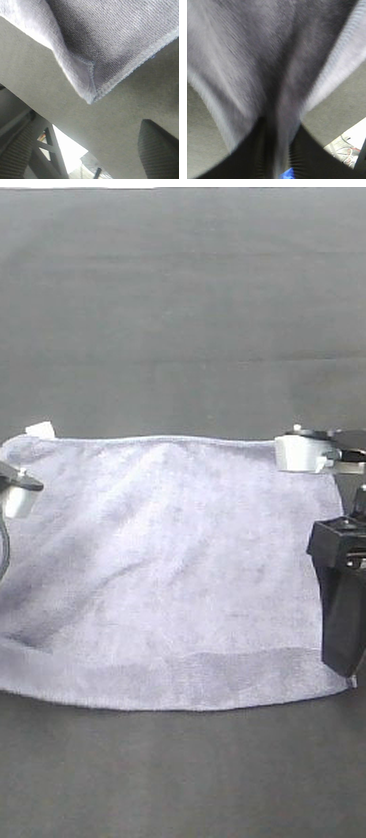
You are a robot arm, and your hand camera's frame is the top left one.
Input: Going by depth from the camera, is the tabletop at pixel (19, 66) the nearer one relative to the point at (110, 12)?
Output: no
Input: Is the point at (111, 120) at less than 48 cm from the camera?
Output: yes
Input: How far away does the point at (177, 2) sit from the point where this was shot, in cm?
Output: 11.3
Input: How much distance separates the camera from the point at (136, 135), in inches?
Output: 7.6
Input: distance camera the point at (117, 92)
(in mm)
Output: 170
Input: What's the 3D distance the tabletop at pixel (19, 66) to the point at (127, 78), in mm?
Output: 116
